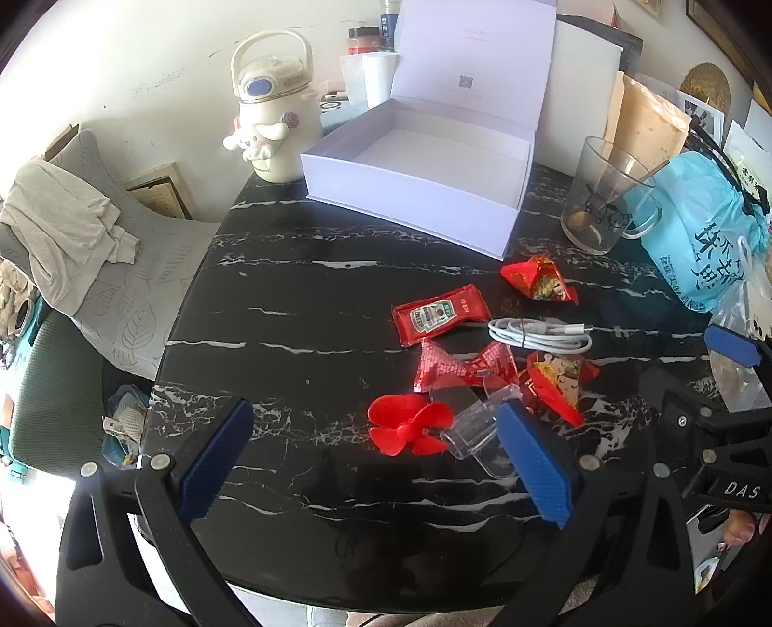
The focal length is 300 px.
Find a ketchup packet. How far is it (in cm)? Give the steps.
Location: (436, 314)
Edge pixels: (435, 297), (446, 332)
Apparent span = √((446 − 435)² + (332 − 297)²) = 37 px
Real span ≈ 2.9 cm
Depth = focal length × real span / apparent span = 300 × 2.9 / 37 = 23.5 cm
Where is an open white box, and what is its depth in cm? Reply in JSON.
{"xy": [424, 159], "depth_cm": 35.3}
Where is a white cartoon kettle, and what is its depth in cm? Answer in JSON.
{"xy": [275, 121], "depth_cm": 25.3}
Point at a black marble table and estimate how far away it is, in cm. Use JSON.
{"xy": [290, 338], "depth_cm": 22.3}
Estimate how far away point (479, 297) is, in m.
0.226
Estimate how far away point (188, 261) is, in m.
0.666
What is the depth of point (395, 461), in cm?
17.2
